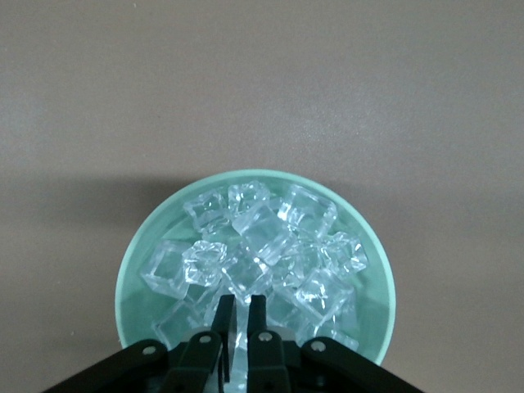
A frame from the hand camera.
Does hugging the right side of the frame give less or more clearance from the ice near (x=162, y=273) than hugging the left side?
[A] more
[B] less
[A] more
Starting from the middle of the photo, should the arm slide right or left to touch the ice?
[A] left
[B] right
[A] left
